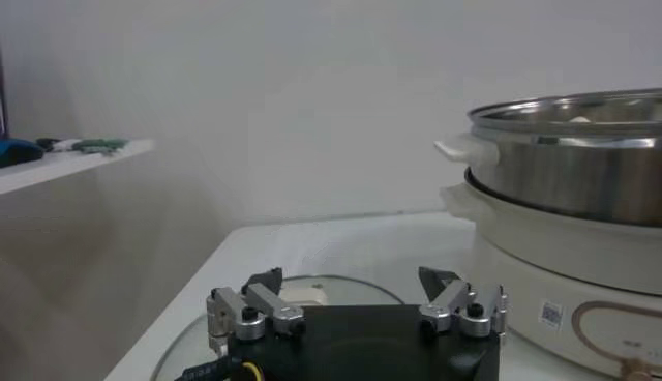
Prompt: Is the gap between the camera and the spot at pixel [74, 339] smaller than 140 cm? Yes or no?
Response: Yes.

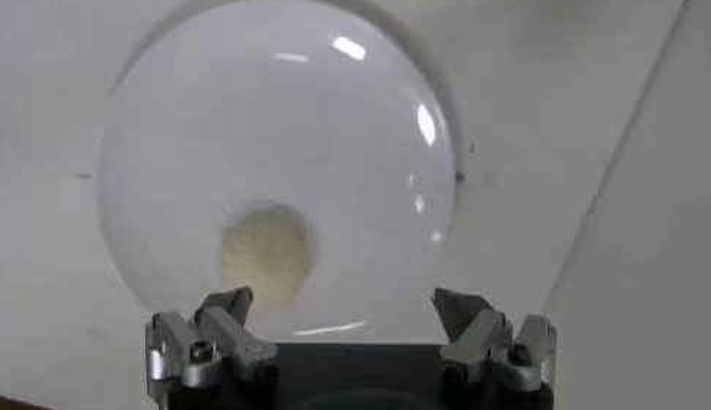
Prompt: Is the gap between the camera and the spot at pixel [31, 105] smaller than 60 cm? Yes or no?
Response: Yes.

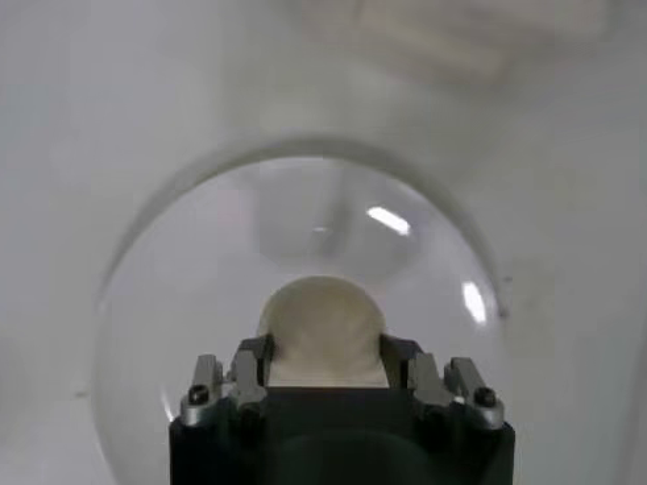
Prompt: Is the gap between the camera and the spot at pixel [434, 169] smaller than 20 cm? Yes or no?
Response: No.

